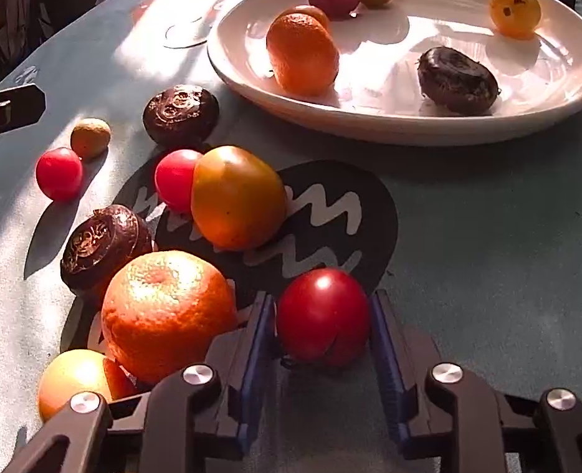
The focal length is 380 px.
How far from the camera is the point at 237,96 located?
0.223 meters

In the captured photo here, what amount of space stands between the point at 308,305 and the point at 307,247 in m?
0.046

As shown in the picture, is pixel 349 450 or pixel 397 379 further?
pixel 349 450

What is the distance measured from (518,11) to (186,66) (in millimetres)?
250

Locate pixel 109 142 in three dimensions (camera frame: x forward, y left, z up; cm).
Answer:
(22.7, 12.0, 5.9)

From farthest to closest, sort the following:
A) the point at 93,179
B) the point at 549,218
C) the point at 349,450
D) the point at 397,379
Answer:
the point at 93,179
the point at 549,218
the point at 349,450
the point at 397,379

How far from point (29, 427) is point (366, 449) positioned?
0.453 ft

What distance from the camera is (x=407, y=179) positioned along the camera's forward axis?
0.533 ft

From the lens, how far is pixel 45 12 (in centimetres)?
141.6

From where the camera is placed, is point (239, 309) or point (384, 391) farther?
point (239, 309)

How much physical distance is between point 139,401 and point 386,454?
73 millimetres

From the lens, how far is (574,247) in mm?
124

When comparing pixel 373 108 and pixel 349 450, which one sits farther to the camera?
pixel 373 108

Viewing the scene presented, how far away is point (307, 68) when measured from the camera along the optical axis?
0.573 ft

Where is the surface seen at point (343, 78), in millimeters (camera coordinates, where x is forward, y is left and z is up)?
(208, -29, 92)

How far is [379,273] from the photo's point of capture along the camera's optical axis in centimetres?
13.9

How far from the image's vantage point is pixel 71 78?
0.300 m

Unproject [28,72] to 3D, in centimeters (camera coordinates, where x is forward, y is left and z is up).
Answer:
(34.4, 31.5, 18.2)

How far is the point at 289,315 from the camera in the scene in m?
0.113

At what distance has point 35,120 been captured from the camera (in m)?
0.146

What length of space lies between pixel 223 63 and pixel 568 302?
0.196 m

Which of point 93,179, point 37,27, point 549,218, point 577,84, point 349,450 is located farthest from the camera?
point 37,27

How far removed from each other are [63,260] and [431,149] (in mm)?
176
